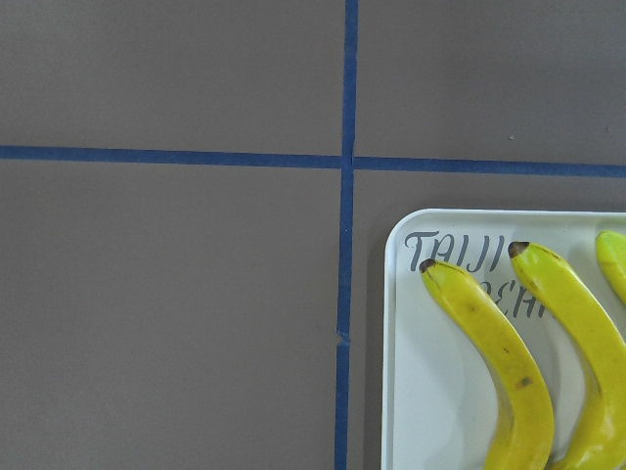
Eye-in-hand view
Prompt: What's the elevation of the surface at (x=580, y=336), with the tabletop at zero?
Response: It's 1.7 in up.

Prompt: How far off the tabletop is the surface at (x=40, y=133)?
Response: Its height is 0.0 in.

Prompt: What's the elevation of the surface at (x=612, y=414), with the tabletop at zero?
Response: It's 1.9 in up.

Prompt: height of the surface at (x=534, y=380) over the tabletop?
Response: It's 1.6 in up.

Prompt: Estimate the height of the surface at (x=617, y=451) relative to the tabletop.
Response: It's 1.9 in up.

